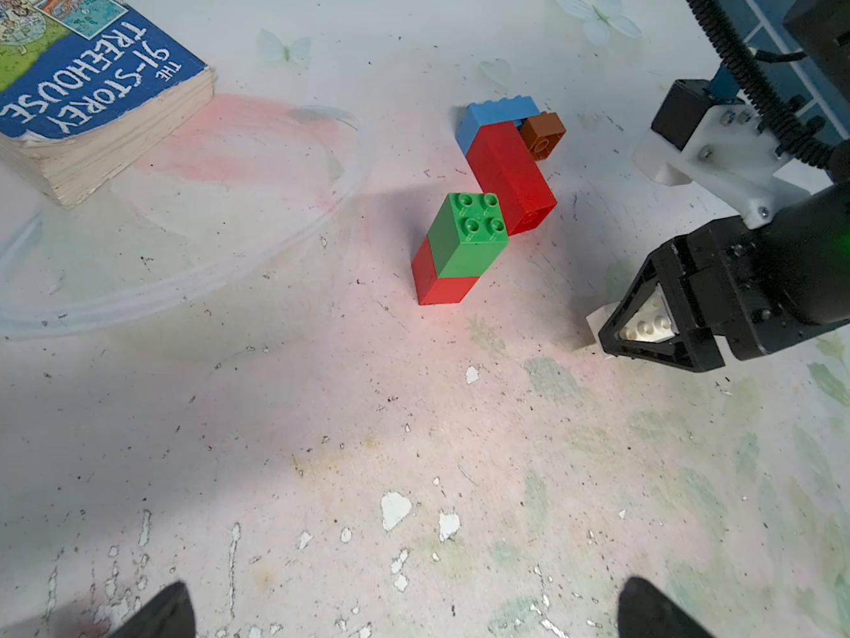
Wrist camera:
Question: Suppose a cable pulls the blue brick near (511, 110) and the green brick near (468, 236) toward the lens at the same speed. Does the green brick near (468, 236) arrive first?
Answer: yes

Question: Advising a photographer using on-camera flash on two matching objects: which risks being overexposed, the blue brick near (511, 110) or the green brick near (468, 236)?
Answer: the green brick

